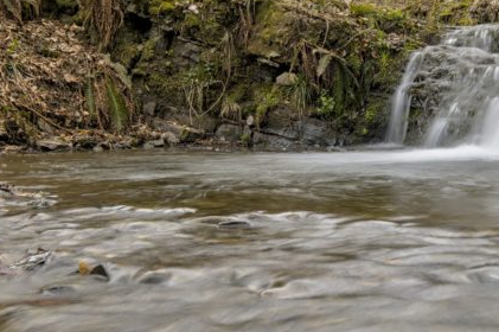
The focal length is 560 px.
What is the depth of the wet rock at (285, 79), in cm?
780.1
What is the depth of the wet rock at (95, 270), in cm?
193.8
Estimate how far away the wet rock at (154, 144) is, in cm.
730.9
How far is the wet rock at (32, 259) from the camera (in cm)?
203.7
